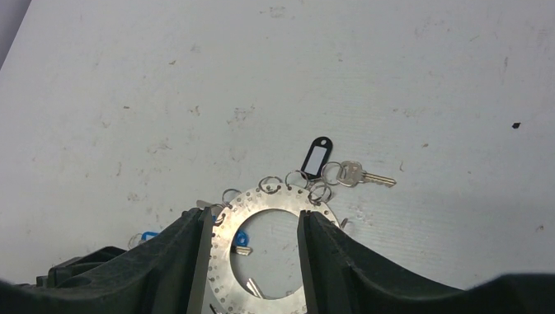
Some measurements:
Distance of pixel (155, 38) from the lens (cm)? Roughly is fine. Digits only.
53
Report the depth value at pixel (155, 227). [cm] Roughly is fine. Digits only.
41
In this picture, how far from the camera is pixel (506, 89) (cm)? Roughly is fine. Digits only.
32
Depth to pixel (375, 31), please. [cm] Roughly is fine. Digits only.
39
Estimate how far from the lens pixel (528, 120) is. [cm] Roughly is fine. Digits only.
30
Give an estimate of the distance between pixel (155, 227) and pixel (528, 120). [cm] Roughly is fine. Digits only.
38
